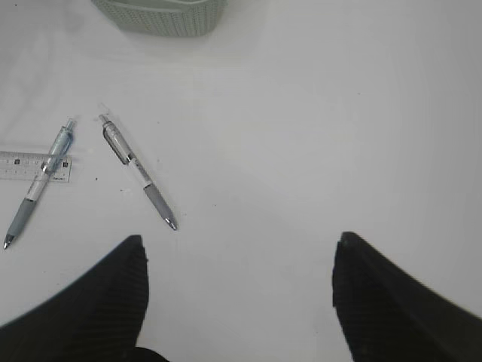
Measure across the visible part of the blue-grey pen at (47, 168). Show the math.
Physical span: about 15.1 cm
Opposite edges: (4, 249), (74, 121)
Apparent span = sqrt((74 - 4)^2 + (249 - 121)^2) = 146 px
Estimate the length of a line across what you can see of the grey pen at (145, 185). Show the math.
Physical span: about 15.0 cm
Opposite edges: (99, 116), (175, 229)
Apparent span = sqrt((175 - 99)^2 + (229 - 116)^2) = 136 px
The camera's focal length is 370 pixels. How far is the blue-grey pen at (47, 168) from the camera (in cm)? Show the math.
Distance from the camera = focal length * physical span / apparent span = 370 * 15.1 / 146 = 38.3 cm
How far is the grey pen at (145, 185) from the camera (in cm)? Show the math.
Distance from the camera = focal length * physical span / apparent span = 370 * 15.0 / 136 = 40.8 cm
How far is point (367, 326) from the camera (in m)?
0.09
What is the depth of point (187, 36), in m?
0.42
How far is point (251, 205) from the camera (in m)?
0.40
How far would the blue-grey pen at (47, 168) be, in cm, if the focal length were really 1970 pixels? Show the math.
Distance from the camera = focal length * physical span / apparent span = 1970 * 15.1 / 146 = 203.7 cm
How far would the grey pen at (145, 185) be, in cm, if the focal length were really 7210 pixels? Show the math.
Distance from the camera = focal length * physical span / apparent span = 7210 * 15.0 / 136 = 795.2 cm
